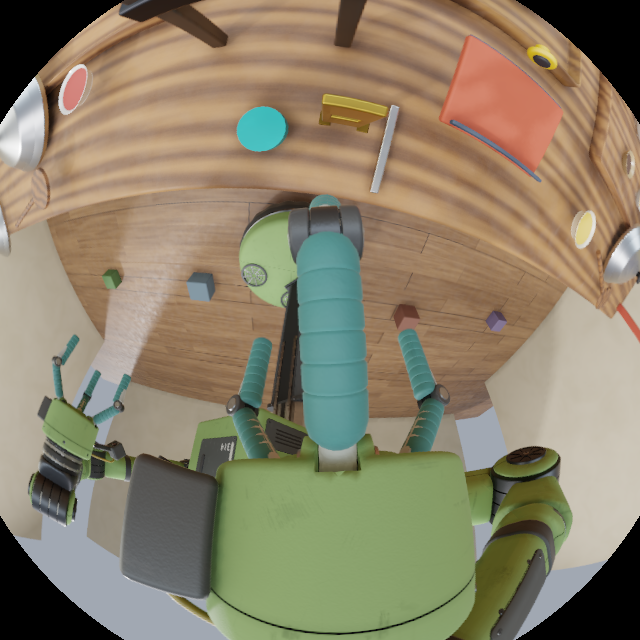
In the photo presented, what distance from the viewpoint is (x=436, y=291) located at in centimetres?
141.1

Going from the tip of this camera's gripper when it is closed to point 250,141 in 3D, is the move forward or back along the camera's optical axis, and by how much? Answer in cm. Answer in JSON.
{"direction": "forward", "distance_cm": 10.4}

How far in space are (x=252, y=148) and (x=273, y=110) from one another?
64 mm

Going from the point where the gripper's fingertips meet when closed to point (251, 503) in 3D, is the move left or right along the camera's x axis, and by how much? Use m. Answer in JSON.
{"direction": "left", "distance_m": 0.021}

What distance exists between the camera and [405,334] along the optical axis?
141mm

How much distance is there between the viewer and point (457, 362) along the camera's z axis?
6.670ft

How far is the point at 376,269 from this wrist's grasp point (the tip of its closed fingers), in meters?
1.26

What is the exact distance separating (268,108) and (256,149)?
2.54 inches

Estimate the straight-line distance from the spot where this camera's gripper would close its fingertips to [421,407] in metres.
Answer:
0.08

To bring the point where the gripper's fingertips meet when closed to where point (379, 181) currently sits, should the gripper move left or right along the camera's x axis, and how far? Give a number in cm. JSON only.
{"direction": "right", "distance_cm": 8.3}

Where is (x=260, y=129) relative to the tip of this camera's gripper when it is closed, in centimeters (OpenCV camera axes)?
(-8.9, -25.3, 9.3)

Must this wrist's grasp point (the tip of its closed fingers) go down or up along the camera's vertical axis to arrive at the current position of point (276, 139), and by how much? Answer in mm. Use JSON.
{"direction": "up", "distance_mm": 239}

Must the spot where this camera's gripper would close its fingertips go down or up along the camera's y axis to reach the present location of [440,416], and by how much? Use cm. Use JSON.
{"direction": "down", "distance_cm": 5.8}

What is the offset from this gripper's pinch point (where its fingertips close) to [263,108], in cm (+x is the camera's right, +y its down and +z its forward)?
(-8.3, -27.5, 7.0)

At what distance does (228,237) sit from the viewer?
3.802 ft

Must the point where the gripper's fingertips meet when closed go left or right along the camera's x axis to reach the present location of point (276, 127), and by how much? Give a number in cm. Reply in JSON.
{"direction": "left", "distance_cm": 6.7}

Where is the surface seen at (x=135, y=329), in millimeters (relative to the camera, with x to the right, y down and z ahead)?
(-1845, 95, 1734)

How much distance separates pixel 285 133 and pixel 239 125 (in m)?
0.07

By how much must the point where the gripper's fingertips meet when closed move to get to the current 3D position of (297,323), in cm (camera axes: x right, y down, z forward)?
(-9.2, 2.2, 71.2)

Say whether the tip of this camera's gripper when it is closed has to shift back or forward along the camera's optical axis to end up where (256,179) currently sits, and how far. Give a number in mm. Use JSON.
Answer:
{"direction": "forward", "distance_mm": 169}
